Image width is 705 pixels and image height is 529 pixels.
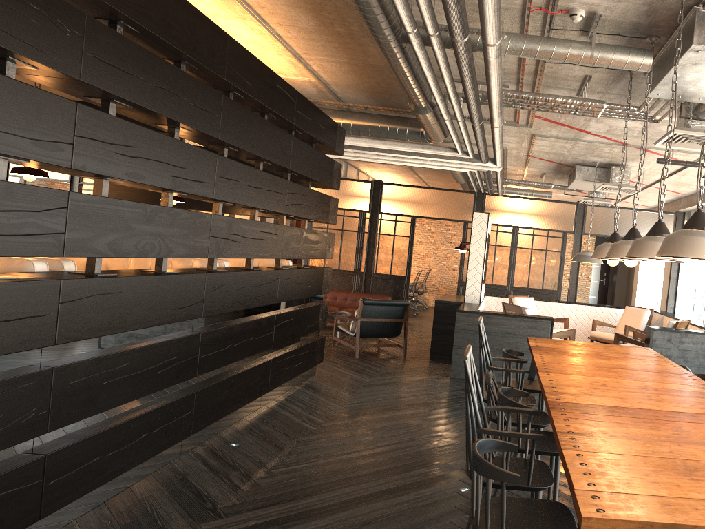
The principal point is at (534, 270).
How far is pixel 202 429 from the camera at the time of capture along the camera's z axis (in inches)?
152

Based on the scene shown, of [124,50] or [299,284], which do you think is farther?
[299,284]

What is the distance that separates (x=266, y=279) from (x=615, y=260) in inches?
112

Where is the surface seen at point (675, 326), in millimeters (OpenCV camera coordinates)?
(1834, 735, 7445)

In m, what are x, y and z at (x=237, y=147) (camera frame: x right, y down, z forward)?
(-2.07, -0.85, 3.99)

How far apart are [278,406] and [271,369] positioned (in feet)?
1.14

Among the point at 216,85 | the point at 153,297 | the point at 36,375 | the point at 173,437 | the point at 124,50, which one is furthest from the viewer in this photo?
the point at 216,85

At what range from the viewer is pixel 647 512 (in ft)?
5.41

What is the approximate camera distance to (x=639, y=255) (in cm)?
318

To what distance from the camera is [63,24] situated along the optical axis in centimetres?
237

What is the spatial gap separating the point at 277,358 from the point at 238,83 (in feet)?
7.80

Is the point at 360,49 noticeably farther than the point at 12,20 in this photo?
Yes

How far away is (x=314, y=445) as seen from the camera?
13.6ft

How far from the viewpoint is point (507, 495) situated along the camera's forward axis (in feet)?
11.8

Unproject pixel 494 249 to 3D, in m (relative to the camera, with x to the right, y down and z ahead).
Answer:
(-0.84, -0.45, 12.13)

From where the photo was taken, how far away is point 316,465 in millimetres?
3787

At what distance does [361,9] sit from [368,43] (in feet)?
4.79

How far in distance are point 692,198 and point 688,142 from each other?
617 centimetres

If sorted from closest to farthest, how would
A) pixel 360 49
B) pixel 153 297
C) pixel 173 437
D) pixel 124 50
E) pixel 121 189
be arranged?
pixel 124 50 → pixel 153 297 → pixel 173 437 → pixel 360 49 → pixel 121 189

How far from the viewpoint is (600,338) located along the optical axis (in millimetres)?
9311

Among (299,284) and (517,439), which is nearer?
(517,439)

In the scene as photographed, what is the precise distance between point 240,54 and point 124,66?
1.21 m

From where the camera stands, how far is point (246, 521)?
2961 millimetres
